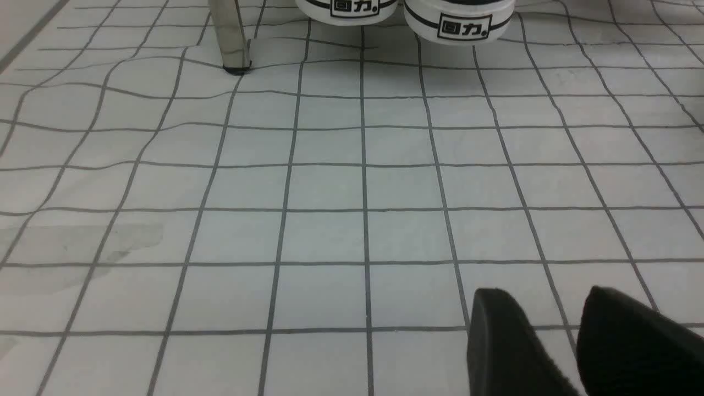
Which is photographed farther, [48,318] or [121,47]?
[121,47]

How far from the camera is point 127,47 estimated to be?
0.429 metres

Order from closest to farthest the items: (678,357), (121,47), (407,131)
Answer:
(678,357)
(407,131)
(121,47)

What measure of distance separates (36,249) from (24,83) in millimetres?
186

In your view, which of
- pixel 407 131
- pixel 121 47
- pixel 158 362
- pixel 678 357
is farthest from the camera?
pixel 121 47

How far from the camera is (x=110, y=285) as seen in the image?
257 mm

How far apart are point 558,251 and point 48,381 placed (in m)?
0.259

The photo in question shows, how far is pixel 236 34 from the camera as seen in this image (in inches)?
14.88

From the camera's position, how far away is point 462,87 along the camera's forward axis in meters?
0.386

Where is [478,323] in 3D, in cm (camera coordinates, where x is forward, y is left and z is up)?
(10.5, -2.6, -2.5)

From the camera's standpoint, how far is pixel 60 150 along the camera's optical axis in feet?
1.090

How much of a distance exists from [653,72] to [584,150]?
132mm

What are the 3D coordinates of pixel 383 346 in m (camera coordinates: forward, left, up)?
(0.233, -0.013, -0.067)

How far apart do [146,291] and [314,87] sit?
202 millimetres

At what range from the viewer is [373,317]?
0.800 feet

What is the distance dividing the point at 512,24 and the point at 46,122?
39.0cm

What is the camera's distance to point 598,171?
0.320m

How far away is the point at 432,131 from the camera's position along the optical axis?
0.348m

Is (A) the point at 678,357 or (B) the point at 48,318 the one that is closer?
(A) the point at 678,357

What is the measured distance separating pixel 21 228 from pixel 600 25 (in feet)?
1.587

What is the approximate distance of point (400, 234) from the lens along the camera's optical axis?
28.2cm

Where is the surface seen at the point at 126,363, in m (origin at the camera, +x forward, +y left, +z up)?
(0.227, 0.104, -0.073)
